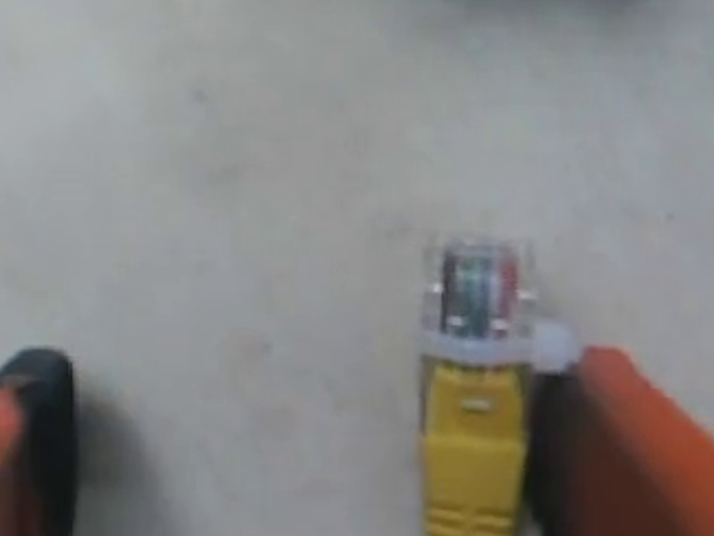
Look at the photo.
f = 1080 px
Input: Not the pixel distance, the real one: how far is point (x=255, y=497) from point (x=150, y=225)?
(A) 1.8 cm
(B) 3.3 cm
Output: B
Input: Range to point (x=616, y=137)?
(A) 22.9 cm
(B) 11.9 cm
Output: B
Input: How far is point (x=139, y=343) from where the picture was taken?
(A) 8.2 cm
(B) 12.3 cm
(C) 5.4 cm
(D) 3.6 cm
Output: B
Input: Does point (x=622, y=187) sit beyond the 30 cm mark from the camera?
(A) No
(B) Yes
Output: A
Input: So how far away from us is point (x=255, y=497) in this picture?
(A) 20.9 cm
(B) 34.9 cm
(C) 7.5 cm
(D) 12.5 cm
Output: D
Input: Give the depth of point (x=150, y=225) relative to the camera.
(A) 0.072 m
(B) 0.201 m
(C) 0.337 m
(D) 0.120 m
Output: D
